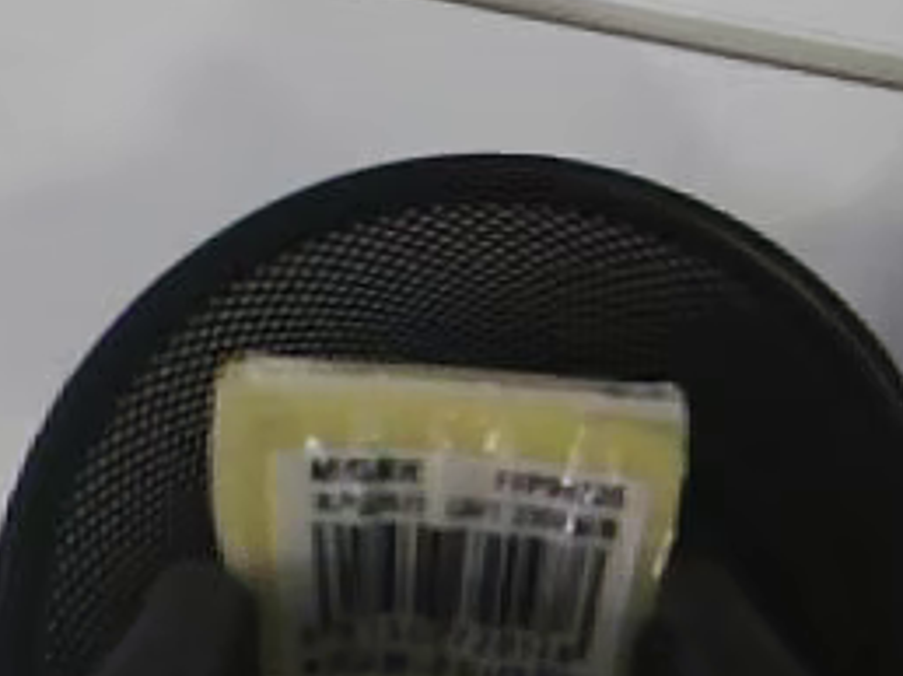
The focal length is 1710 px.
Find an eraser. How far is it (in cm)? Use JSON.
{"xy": [449, 534], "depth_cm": 11.0}
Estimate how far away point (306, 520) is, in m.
0.111
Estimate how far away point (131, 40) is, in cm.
27.7
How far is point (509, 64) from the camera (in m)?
0.266
